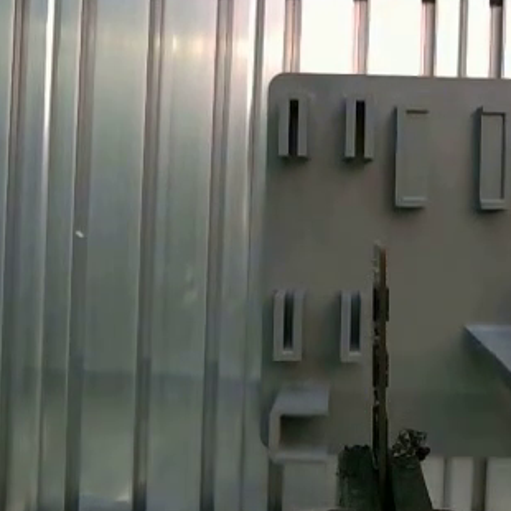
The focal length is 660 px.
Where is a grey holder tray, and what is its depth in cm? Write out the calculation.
Position in the image: (490, 183)
Edges: (446, 455), (456, 79)
Apparent size = √((456 - 446)² + (455 - 79)²) = 376 px
Real size ≈ 21.5 cm
Depth = focal length · real size / apparent size = 660 · 21.5 / 376 = 37.7 cm
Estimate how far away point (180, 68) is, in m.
0.379
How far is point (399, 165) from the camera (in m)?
0.361
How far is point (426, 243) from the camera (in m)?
0.372
